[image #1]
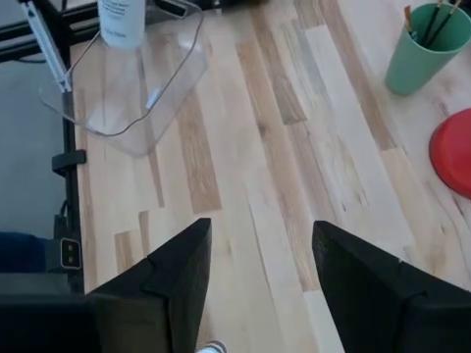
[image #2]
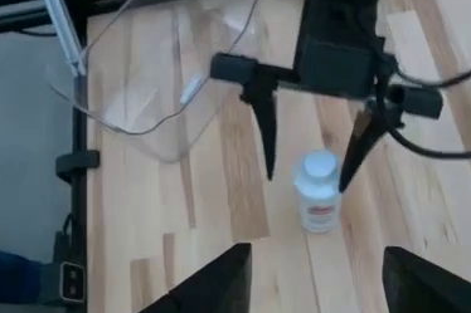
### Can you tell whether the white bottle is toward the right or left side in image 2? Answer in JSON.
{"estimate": "right"}

